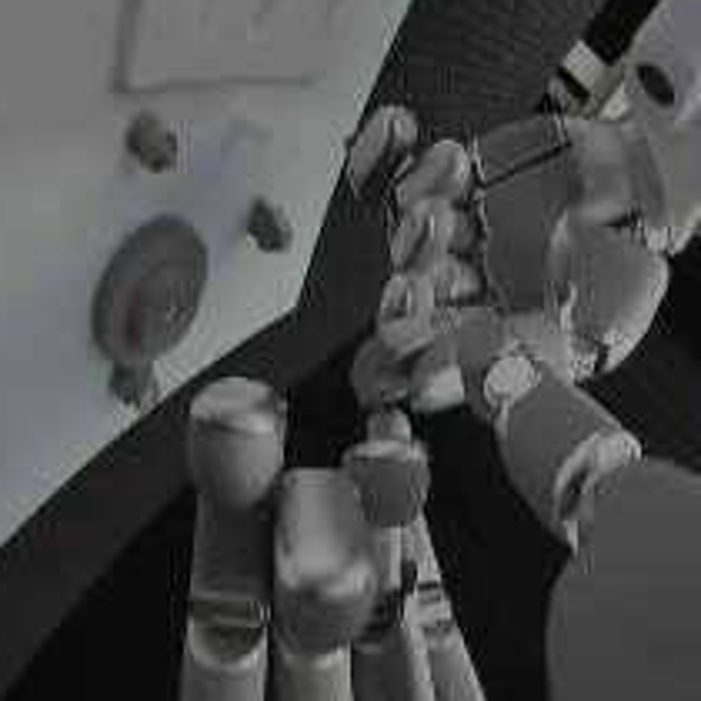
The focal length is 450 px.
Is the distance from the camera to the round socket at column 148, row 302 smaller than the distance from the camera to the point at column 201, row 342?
yep
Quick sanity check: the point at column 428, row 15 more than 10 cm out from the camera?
yep
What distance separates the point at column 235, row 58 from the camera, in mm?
about 176 mm
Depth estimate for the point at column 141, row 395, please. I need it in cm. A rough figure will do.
about 23 cm
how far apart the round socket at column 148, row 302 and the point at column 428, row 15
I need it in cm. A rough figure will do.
about 21 cm
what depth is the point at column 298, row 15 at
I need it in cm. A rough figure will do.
about 19 cm
